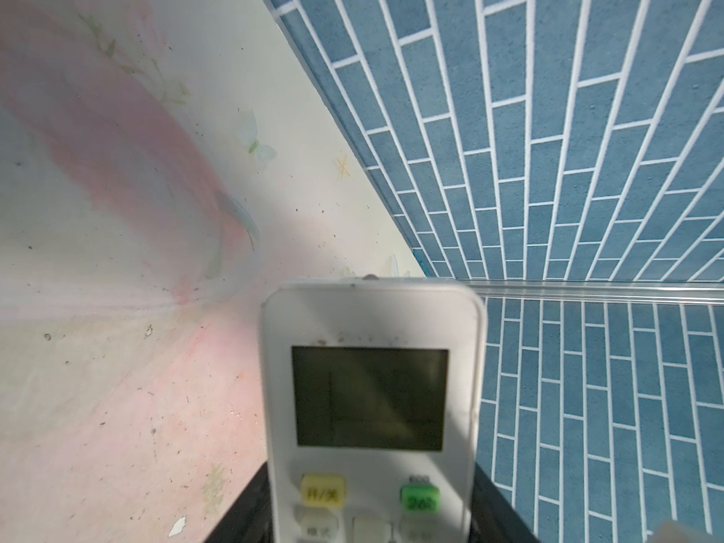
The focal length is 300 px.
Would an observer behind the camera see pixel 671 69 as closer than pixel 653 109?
Yes

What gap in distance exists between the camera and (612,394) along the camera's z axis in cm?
58.3

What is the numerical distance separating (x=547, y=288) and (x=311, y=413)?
0.774m

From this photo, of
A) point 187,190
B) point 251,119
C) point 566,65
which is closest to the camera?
point 187,190

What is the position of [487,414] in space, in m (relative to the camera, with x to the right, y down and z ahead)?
(0.287, 0.308, 0.667)

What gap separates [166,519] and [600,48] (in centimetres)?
51.3

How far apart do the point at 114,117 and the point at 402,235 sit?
50.8 cm

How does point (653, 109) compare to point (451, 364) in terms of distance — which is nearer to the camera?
point (451, 364)

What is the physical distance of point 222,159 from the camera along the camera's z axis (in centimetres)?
25.3

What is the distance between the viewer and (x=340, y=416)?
73 millimetres

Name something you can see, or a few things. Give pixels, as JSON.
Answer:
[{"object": "remote control", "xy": [369, 399]}]

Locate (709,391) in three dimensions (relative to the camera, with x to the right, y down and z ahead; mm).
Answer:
(632, 202, 525)

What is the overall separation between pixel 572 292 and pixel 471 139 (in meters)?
0.473

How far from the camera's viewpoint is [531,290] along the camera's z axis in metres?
0.721

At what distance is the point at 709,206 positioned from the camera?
41.6 cm

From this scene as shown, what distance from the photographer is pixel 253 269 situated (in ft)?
0.910

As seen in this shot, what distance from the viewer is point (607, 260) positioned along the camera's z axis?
57.9 cm

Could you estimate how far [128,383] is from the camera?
18.9 cm
